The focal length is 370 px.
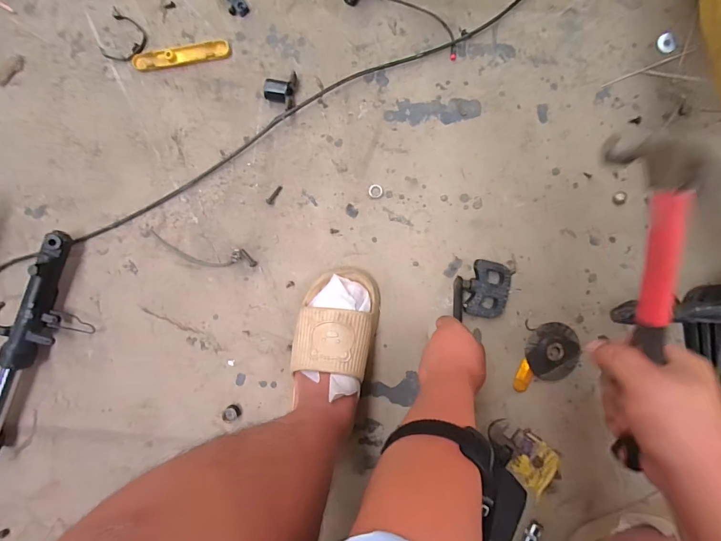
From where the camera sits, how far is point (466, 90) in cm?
57.9

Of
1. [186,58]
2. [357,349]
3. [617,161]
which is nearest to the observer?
[617,161]

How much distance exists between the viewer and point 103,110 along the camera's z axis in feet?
1.966

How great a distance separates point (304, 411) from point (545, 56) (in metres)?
0.621

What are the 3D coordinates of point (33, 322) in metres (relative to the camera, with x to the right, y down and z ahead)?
(-0.495, 0.078, 0.561)

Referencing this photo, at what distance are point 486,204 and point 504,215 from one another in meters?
0.033

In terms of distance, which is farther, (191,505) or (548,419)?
(548,419)

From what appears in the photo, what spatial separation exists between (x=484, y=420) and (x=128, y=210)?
66.3 cm

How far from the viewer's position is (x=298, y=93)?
58.1 cm

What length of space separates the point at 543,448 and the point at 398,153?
0.522 m

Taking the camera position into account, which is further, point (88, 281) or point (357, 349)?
point (88, 281)

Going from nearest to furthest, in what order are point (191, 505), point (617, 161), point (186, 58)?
point (191, 505) → point (617, 161) → point (186, 58)

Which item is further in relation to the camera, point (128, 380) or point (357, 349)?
point (128, 380)

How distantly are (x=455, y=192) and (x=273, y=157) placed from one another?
0.957 feet

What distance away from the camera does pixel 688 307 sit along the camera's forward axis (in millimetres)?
489

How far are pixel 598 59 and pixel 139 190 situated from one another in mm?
749

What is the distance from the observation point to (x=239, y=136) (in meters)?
0.590

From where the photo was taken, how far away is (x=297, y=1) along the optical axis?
1.901 ft

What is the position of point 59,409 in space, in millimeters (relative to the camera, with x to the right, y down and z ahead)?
(-484, 223, 597)

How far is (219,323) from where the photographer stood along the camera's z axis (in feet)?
1.951

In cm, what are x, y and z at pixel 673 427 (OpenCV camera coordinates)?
(22.0, 11.0, 26.1)

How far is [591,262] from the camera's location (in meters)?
0.582

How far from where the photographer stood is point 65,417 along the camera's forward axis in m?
0.597
